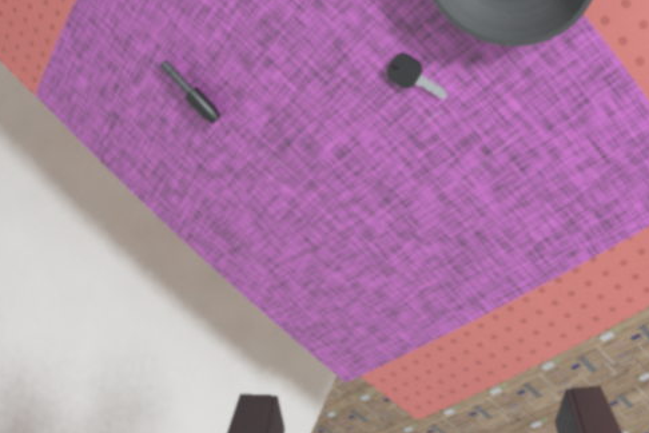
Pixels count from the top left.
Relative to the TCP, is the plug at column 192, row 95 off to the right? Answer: No.
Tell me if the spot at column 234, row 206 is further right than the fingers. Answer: No.
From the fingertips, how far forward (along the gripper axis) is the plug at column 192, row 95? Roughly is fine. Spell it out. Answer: Twenty-seven centimetres.
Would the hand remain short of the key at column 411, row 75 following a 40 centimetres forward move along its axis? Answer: No.
